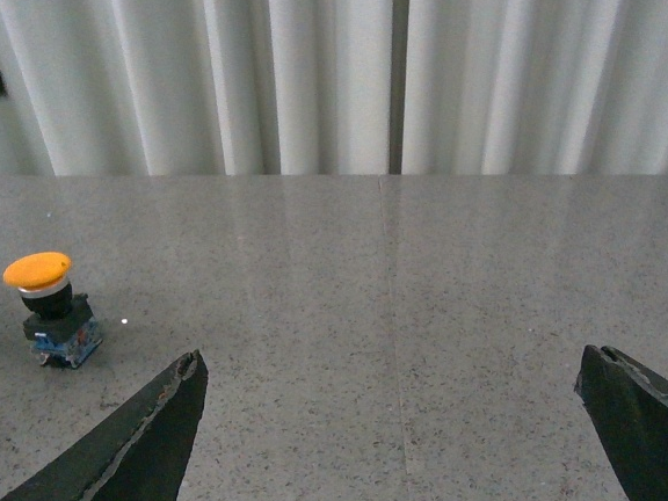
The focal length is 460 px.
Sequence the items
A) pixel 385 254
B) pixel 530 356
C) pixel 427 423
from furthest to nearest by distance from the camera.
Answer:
1. pixel 385 254
2. pixel 530 356
3. pixel 427 423

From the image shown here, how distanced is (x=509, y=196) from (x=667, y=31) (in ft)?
0.987

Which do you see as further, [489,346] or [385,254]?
[385,254]

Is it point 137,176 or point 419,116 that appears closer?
point 419,116

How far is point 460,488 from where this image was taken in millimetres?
242

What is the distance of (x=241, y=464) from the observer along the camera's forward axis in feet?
0.843

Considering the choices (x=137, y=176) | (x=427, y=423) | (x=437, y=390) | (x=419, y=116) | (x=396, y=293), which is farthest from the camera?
(x=137, y=176)

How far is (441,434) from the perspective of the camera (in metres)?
0.272

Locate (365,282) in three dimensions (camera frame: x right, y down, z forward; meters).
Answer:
(0.029, 0.029, 0.418)

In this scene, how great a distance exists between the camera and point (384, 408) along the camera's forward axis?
29.1cm

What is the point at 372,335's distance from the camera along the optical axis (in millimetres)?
354

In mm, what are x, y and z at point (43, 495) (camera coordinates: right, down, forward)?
(-39, 33, 61)

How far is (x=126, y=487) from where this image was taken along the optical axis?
70 mm

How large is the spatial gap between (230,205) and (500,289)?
338 mm

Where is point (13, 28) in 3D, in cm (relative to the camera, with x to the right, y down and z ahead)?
(-40.7, -28.2, 59.4)

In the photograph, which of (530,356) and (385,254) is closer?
(530,356)

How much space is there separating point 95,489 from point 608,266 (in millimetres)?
479

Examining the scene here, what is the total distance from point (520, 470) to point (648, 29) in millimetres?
622

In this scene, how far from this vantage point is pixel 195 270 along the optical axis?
0.441 meters

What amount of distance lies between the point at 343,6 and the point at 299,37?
0.067 m

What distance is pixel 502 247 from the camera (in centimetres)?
47.1

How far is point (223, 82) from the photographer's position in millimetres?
622

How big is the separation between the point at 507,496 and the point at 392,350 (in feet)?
0.410
